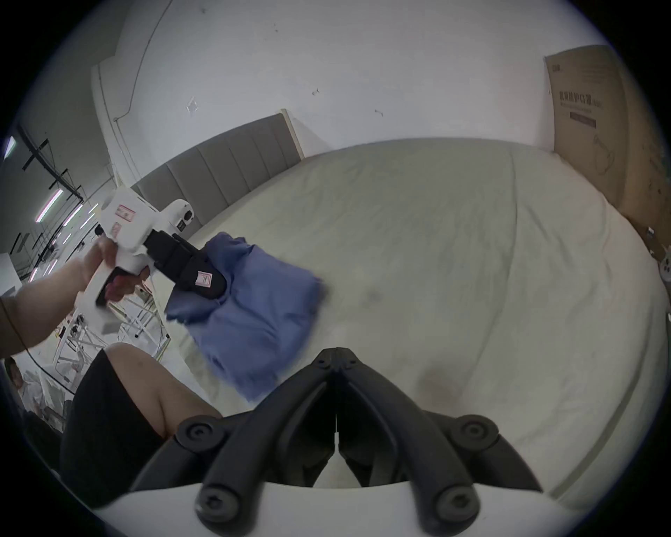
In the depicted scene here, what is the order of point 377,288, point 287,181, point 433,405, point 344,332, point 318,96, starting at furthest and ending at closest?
point 318,96, point 287,181, point 377,288, point 344,332, point 433,405

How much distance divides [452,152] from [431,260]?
56.1cm

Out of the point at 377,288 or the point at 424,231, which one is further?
the point at 424,231

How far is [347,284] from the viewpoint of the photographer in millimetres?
238

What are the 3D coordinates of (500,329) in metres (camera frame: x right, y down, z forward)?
(0.152, 0.056, 0.135)

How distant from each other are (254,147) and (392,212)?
97.8 cm

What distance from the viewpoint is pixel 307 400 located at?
0.066 m

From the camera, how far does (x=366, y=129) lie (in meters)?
0.932

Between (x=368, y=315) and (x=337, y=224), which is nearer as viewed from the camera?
(x=368, y=315)

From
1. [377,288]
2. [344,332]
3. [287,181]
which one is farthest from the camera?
[287,181]

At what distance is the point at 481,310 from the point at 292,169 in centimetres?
109.6

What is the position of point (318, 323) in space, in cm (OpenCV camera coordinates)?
(-1.8, 5.9, 20.9)

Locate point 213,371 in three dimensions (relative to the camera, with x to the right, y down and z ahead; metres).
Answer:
(-0.152, 0.128, 0.196)

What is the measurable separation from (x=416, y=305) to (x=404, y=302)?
0.53 inches

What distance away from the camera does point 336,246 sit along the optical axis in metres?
0.303

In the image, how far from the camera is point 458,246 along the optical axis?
225 millimetres

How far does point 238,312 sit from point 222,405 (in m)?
0.113

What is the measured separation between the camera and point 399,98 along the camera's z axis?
2.368ft

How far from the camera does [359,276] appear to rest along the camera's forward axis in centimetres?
24.2

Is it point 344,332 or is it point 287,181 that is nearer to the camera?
point 344,332

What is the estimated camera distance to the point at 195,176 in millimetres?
690

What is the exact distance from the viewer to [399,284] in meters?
0.214

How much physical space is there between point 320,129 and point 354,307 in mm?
1248
